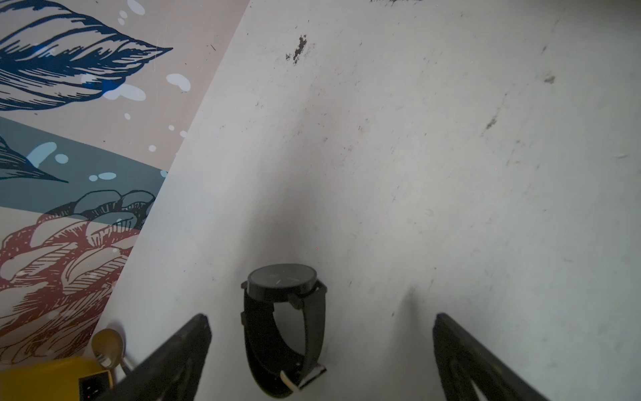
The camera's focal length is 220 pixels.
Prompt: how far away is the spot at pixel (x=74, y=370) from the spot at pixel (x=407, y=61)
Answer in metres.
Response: 0.406 metres

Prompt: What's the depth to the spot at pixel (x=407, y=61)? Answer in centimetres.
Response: 15.1 centimetres

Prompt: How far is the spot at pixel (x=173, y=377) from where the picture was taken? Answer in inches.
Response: 2.9 inches

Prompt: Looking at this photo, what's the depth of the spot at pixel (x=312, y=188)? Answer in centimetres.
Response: 16.7 centimetres

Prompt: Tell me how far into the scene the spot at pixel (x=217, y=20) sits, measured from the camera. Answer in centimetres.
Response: 30.8 centimetres

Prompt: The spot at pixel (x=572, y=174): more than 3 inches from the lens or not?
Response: yep

